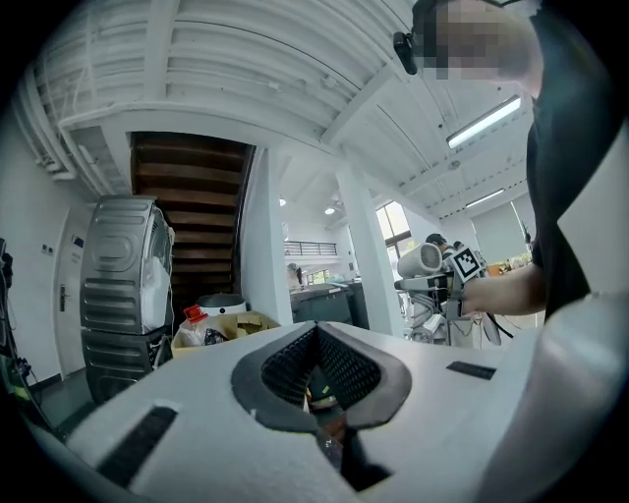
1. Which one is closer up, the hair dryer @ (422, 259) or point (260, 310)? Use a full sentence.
In the depth comparison of the hair dryer @ (422, 259) and point (260, 310), the closer one is the hair dryer @ (422, 259).
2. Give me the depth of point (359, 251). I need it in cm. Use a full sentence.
In camera coordinates, point (359, 251) has a depth of 144.8 cm.
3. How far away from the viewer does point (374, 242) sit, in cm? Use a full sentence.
Point (374, 242) is at a depth of 131.4 cm.
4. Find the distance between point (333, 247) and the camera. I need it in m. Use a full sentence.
From the viewpoint of this photo, point (333, 247) is 5.220 m away.
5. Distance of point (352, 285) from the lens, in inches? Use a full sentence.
Seen from the camera, point (352, 285) lies at a depth of 64.7 in.
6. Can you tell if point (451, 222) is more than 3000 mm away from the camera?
Yes.
